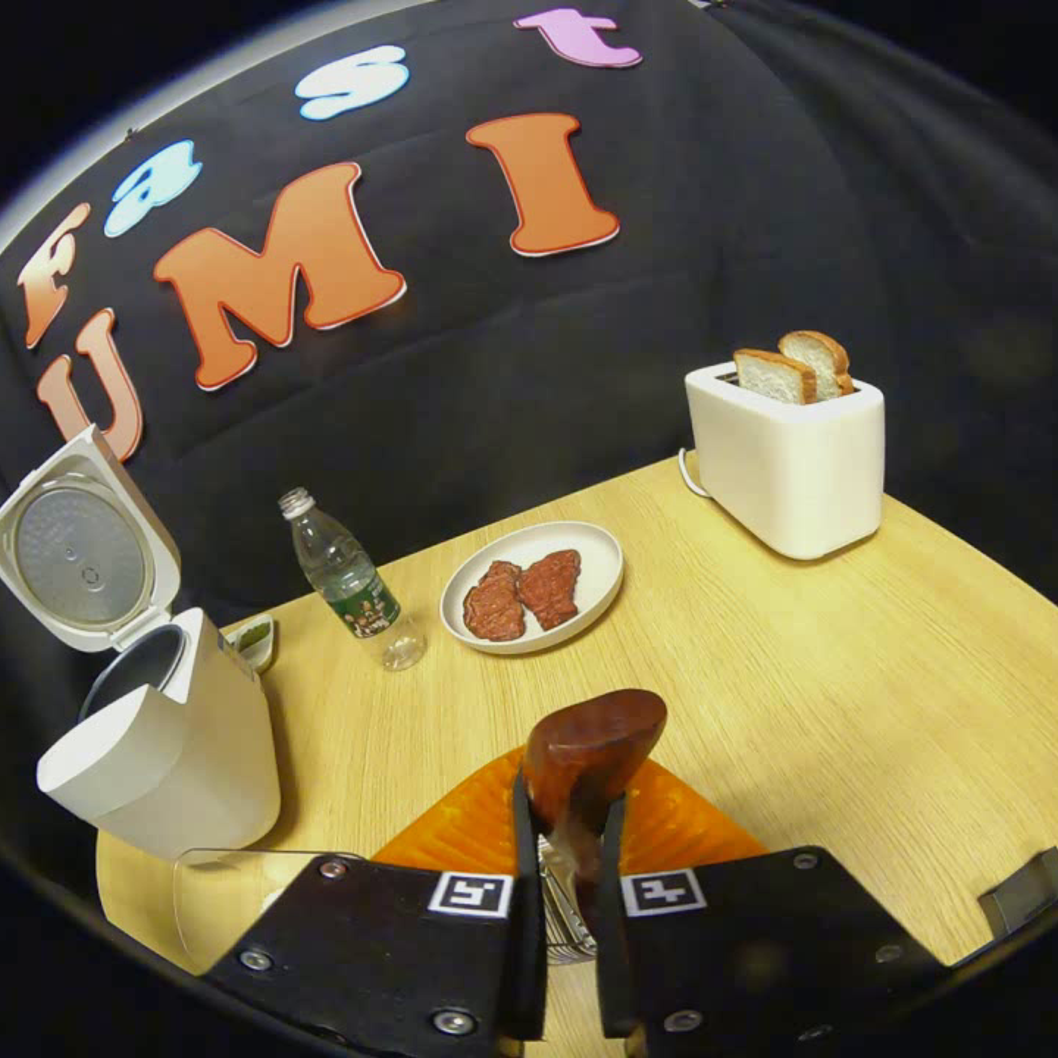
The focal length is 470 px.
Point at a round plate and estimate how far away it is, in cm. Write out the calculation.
Position in the image: (541, 538)
Edge pixels: (450, 631), (619, 546)
Span in the image = √((619 − 450)² + (631 − 546)²) = 189 px
Real span ≈ 20.5 cm
Depth = focal length × real span / span in the image = 470 × 20.5 / 189 = 51.0 cm
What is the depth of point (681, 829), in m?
0.085
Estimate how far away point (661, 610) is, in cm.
40.9
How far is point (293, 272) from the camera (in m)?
0.470
